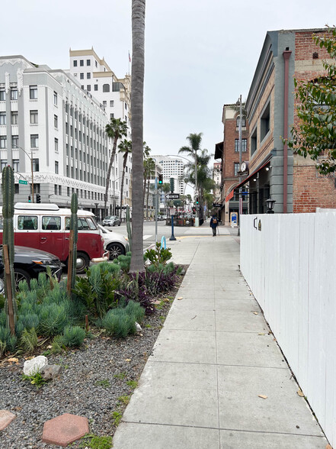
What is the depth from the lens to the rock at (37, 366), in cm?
360.5
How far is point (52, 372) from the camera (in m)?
3.572
